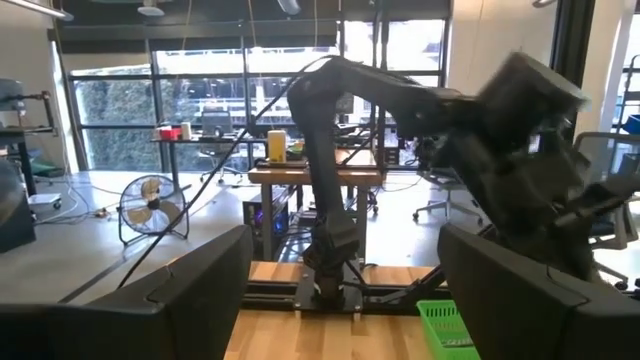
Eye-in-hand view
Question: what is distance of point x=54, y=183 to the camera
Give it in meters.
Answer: I'd estimate 4.390 m.

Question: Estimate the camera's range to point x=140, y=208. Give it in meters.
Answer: It's roughly 3.066 m from the lens.

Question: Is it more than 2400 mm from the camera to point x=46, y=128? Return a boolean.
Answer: true

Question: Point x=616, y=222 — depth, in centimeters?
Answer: 205.4 cm.

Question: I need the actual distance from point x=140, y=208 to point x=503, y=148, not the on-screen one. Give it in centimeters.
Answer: 335.7 cm

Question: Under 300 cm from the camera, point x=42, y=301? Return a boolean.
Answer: true

